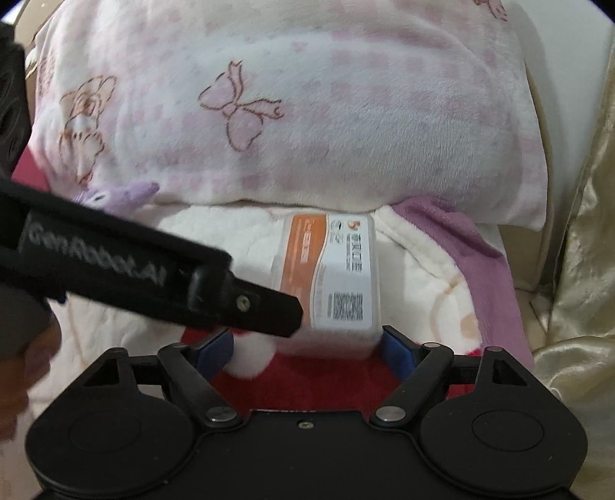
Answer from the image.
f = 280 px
**Which sits in front relative to the camera, pixel (x=290, y=469) or pixel (x=442, y=310)?**
The nearer one is pixel (x=290, y=469).

**Which is closest to the camera between pixel (x=386, y=45) and pixel (x=88, y=437)?**
Looks like pixel (x=88, y=437).

**What depth does the camera see pixel (x=153, y=222) at, in centimeters? Roughly is fine.**
About 23 cm.

